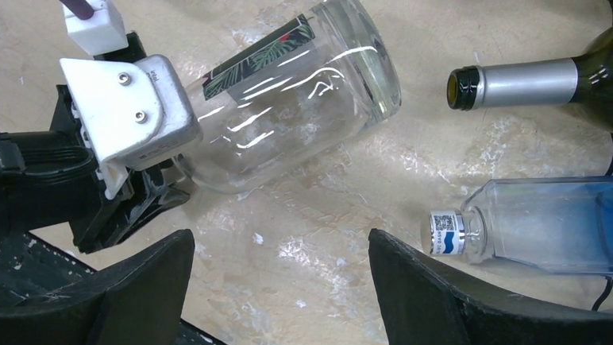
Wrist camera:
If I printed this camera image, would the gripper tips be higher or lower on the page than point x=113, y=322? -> higher
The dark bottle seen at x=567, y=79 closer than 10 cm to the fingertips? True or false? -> false
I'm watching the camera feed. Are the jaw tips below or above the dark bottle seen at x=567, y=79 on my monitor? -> below
